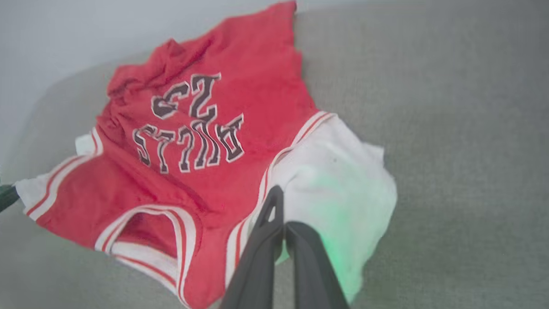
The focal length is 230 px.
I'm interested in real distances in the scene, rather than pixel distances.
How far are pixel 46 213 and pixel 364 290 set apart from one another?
316 mm

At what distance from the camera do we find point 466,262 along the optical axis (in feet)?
0.49

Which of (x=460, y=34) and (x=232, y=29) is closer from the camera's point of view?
(x=460, y=34)

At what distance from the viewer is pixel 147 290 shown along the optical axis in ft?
0.78

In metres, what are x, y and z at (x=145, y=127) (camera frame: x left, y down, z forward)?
(0.166, -0.035, 0.292)

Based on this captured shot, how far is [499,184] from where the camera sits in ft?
0.52

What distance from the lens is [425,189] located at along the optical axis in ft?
0.57

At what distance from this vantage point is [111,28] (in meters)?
0.55

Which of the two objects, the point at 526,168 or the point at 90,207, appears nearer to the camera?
the point at 526,168

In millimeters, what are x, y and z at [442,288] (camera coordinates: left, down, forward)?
(-119, 95, 152)

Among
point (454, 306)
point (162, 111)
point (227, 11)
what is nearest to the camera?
point (454, 306)

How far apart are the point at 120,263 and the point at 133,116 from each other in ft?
0.60

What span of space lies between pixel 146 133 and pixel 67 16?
53.2cm

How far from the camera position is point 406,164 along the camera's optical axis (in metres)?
0.18

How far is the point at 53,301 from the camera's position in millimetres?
297

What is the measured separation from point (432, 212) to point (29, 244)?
551 millimetres

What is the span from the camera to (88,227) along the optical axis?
22.5cm

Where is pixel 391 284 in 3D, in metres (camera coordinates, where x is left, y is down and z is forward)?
(-0.088, 0.097, 0.165)

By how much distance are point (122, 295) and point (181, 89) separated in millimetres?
259

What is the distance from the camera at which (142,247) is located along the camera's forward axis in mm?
214

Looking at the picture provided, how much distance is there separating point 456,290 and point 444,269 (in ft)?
0.05

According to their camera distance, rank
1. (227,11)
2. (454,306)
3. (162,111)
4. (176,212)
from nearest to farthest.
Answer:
(454,306) → (176,212) → (162,111) → (227,11)

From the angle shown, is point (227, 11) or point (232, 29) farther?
point (227, 11)
